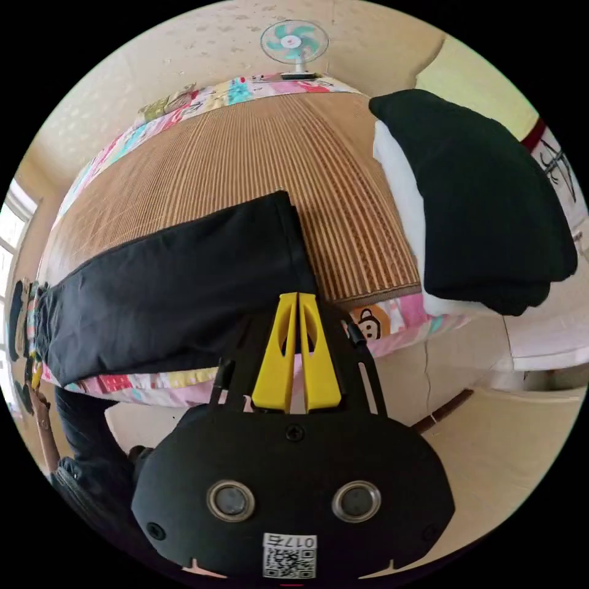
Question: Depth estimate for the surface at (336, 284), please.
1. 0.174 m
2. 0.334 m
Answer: 1

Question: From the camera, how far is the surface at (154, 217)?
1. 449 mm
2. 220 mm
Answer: 2

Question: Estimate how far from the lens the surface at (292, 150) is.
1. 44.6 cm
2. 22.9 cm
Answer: 2

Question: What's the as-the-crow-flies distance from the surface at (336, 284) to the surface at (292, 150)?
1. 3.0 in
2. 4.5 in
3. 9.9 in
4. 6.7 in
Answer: 3

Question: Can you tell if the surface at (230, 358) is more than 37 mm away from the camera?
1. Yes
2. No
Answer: 1

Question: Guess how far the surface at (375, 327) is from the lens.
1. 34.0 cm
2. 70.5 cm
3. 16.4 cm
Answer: 3

